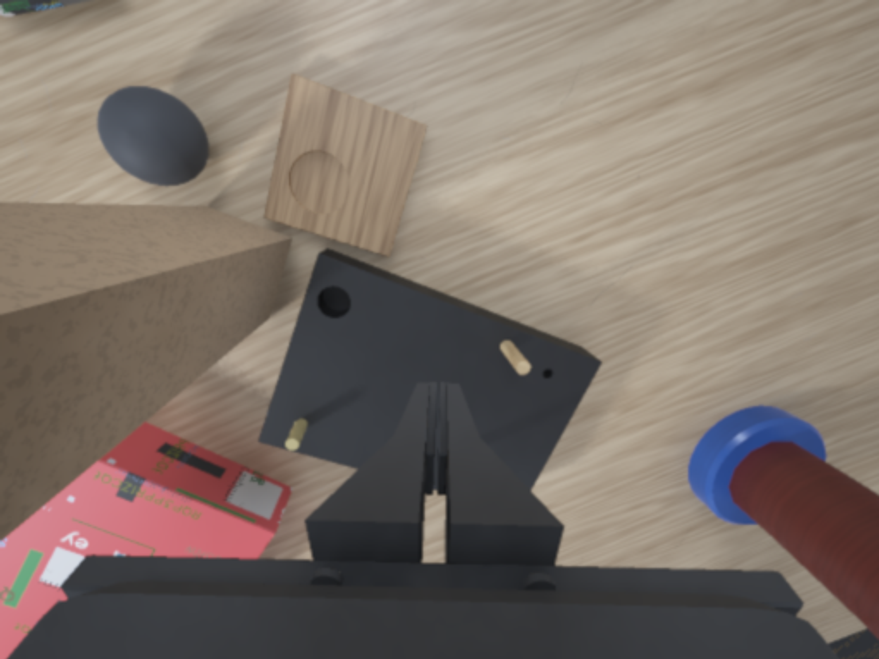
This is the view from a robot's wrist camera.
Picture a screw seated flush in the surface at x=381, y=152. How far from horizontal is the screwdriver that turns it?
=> 90°
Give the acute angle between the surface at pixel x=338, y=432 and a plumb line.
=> 90°
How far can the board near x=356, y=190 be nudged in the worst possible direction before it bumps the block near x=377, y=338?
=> 6 millimetres
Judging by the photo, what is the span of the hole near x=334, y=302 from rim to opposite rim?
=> 17 millimetres
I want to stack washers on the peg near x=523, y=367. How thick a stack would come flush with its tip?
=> 30 millimetres
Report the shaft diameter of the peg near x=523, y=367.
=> 7 millimetres
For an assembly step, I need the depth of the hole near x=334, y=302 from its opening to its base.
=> 16 millimetres
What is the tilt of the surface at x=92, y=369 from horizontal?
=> 90°
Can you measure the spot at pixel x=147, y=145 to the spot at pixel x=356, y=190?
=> 87 millimetres
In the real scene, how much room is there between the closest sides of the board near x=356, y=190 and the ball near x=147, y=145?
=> 28 millimetres
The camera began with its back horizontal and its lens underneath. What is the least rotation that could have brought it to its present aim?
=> 18°
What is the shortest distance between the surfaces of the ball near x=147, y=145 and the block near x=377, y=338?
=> 64 millimetres
